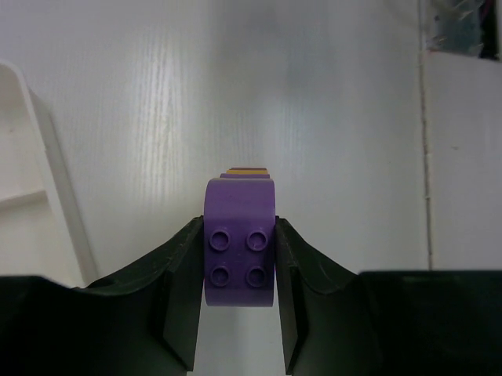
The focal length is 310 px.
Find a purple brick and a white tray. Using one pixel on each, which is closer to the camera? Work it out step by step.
Purple brick: at (239, 205), depth ≈ 13.7 cm
White tray: at (44, 243), depth ≈ 25.2 cm
Compare the depths: 13.7 < 25.2
Answer: purple brick
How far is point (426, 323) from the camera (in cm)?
3.1
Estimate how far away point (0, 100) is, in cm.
24.3
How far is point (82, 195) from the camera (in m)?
0.26
